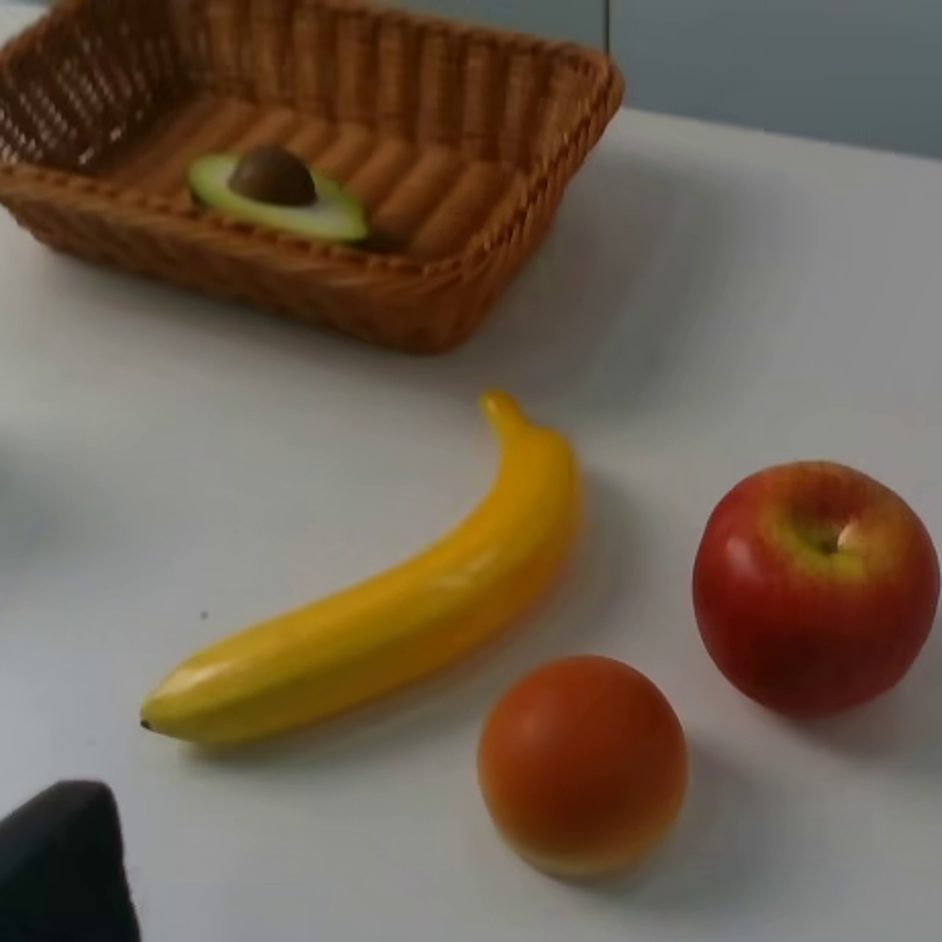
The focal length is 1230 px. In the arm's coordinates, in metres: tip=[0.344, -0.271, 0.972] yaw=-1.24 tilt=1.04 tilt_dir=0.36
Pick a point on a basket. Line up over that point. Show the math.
Basket: pixel (466, 287)
Where the gripper would land: below the picture
Gap right in the picture ≈ -0.054 m
Gap up in the picture ≈ 0.322 m
Picture right, in the arm's axes = (cos(yaw), sin(yaw)) = (cos(-1.24), sin(-1.24)) = (0.325, -0.946)
Picture up, in the arm's axes = (-sin(yaw), cos(yaw)) = (0.946, 0.325)
Move = gap right × picture right + gap up × picture up = -0.054 × (0.325, -0.946) + 0.322 × (0.946, 0.325) = (0.287, 0.156) m
Target = tip + move = (0.344, -0.271) + (0.287, 0.156) = (0.631, -0.115) m
Length of the move = √(0.287² + 0.156²) = 0.327 m
Lined up before moving (within 0.02 m)? 0.327 ≥ 0.02, so no
